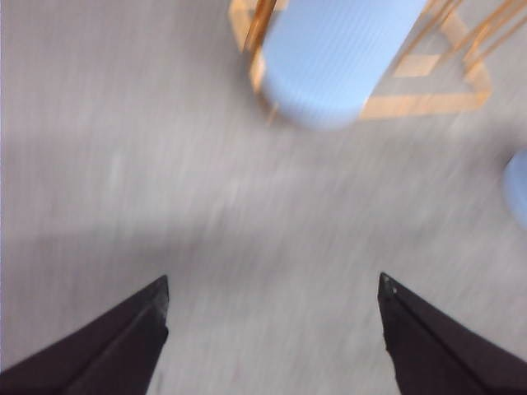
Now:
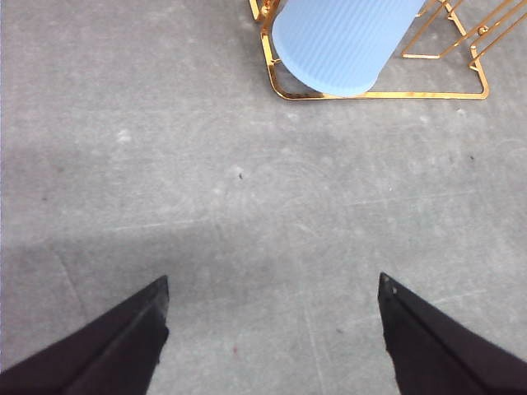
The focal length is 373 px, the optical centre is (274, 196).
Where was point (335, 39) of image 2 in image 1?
[322, 68]
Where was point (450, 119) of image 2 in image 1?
[446, 128]
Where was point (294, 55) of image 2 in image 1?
[282, 82]
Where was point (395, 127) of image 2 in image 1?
[391, 141]
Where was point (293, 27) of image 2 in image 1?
[280, 55]
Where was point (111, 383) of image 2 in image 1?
on the gripper
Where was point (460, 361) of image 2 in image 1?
on the gripper
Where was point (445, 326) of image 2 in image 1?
on the gripper
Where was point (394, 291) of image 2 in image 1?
on the gripper
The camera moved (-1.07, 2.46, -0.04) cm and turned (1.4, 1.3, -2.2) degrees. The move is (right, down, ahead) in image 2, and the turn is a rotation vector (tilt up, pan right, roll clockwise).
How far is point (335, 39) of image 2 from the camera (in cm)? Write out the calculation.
Match in image 1: (322, 68)
Lens distortion: small
Corrected for the turn = (322, 68) rotated by (-1.4, -1.3, 2.2) degrees = (318, 80)
Parallax in y = 80 - 39 = 41 px
Pixels from centre = 80 - 196 = -116 px
Depth = (focal length * move down - pixels from centre * move ahead) / parallax = (373 * 2.46 - (-116) * (-0.04)) / 41 = (917.58 - 4.64) / 41 = 912.94 / 41 = 22.3 cm
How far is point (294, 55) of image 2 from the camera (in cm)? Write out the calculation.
Match in image 1: (282, 82)
Lens distortion: small
Corrected for the turn = (282, 82) rotated by (-1.4, -1.3, 2.2) degrees = (278, 92)
Parallax in y = 92 - 55 = 37 px
Pixels from centre = 92 - 196 = -104 px
Depth = (focal length * move down - pixels from centre * move ahead) / parallax = (373 * 2.46 - (-104) * (-0.04)) / 37 = (917.58 - 4.16) / 37 = 913.42 / 37 = 24.7 cm
